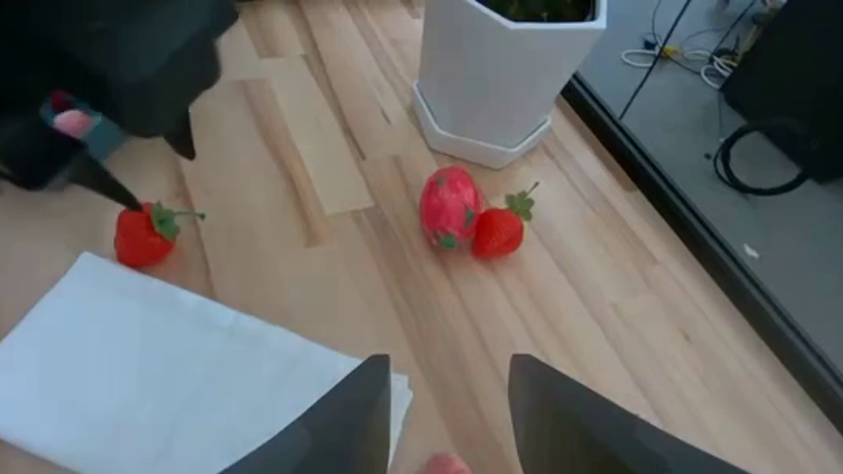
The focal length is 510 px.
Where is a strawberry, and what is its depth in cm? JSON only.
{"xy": [497, 240], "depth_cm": 38.1}
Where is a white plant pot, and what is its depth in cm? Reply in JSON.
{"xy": [497, 63], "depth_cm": 36.7}
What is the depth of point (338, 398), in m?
0.083
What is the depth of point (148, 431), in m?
0.281
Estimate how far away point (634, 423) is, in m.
0.075
